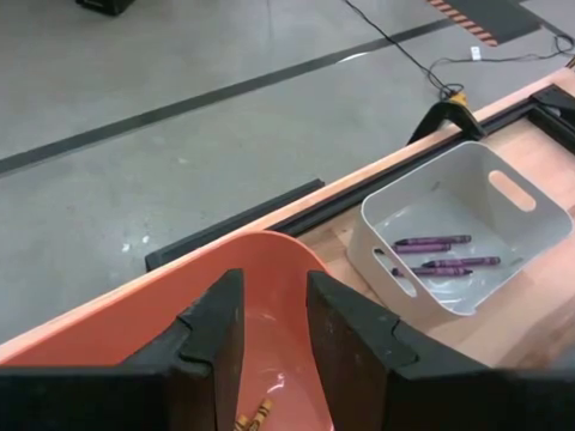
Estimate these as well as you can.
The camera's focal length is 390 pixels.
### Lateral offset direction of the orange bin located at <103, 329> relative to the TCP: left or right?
left

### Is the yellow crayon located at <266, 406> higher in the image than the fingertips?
no

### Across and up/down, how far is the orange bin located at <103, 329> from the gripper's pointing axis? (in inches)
4.4 in to the left and 4.6 in down

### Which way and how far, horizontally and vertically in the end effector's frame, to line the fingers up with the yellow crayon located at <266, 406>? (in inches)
0.4 in to the right and 8.5 in down

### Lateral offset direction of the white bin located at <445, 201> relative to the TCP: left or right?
right

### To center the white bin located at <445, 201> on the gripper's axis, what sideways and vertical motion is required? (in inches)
9.5 in to the right and 3.5 in down

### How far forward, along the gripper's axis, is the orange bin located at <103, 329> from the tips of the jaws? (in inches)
~5.5 in

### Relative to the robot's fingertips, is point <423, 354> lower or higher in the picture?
lower

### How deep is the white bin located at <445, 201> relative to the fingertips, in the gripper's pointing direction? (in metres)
~0.365 m

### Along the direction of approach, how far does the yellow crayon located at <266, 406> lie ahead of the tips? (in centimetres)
~16.7 cm

